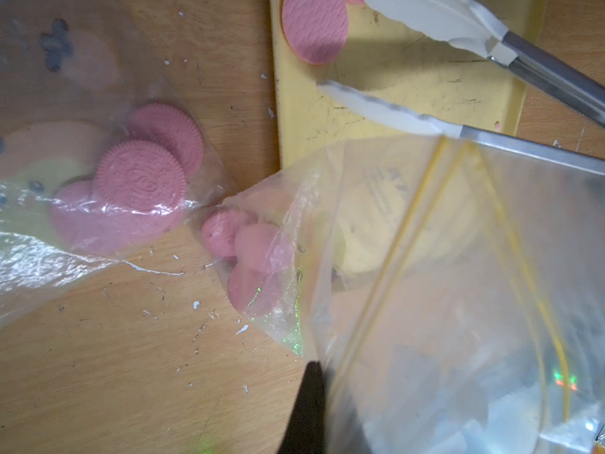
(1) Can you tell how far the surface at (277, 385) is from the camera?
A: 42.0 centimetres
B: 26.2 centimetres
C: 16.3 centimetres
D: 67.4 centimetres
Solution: B
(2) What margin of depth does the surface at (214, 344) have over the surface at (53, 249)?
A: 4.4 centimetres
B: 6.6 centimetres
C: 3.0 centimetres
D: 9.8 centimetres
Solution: B
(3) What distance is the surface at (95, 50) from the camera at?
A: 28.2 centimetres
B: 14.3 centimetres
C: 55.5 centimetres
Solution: B
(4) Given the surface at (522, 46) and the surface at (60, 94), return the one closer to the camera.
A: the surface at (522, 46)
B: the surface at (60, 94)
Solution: A
